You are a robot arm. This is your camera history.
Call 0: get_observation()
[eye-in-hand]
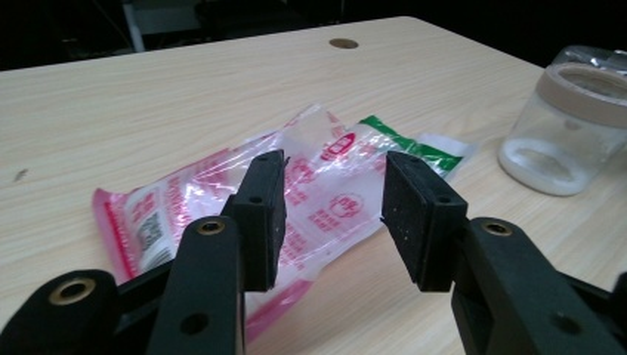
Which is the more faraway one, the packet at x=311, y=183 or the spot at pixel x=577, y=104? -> spot at pixel x=577, y=104
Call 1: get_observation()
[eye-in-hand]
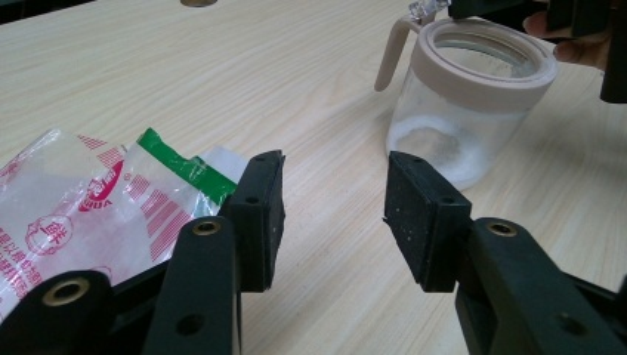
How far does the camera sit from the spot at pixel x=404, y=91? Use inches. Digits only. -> 8.7
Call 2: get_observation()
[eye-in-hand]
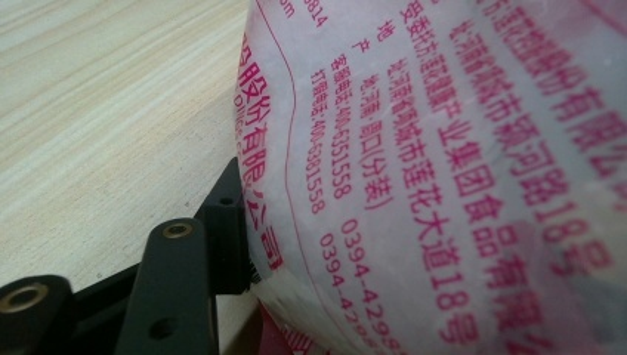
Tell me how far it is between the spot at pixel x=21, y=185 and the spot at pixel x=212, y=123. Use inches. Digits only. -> 2.5
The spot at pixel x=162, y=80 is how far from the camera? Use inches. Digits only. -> 5.3
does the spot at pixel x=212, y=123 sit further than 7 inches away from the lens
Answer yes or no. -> No
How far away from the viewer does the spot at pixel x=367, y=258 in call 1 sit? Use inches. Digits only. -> 7.8
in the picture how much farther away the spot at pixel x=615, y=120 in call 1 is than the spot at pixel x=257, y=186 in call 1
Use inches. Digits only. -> 8.6
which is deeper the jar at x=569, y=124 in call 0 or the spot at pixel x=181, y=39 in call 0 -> spot at pixel x=181, y=39 in call 0
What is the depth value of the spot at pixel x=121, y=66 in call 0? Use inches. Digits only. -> 16.3
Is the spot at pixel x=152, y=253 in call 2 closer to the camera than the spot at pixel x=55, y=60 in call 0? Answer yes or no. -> Yes
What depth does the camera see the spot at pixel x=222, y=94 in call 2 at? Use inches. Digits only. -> 5.3
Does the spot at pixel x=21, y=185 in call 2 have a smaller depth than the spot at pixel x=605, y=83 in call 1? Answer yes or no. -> Yes
